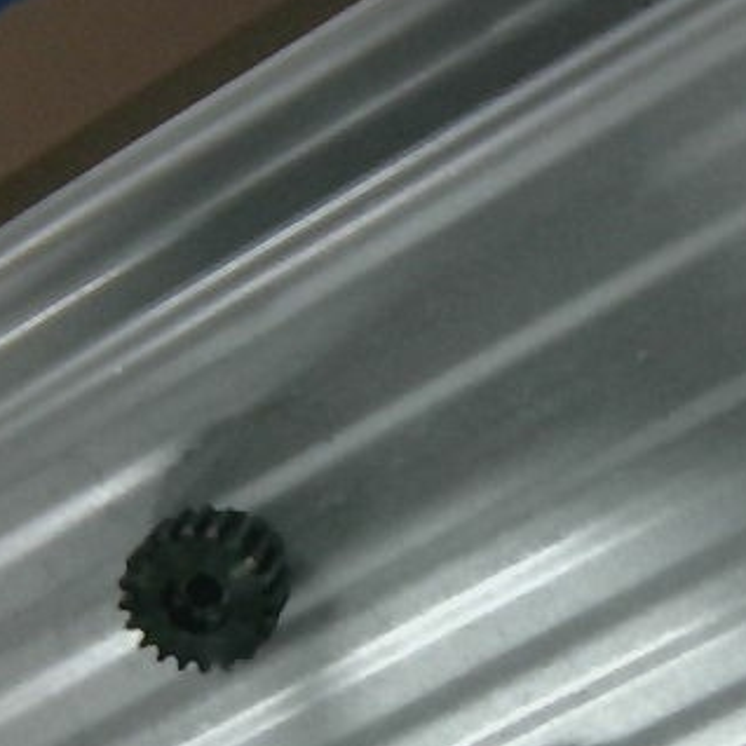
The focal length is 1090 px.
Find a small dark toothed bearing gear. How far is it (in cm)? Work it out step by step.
Location: (205, 587)
Opposite edges: (123, 588), (287, 588)
Size in pixels = 287 − 123 = 164 px
True size ≈ 2.2 cm
Depth = focal length × true size ÷ size in pixels = 1090 × 2.2 ÷ 164 = 14.6 cm
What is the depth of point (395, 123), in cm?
14.4
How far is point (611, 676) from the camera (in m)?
0.160
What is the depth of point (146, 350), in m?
0.151
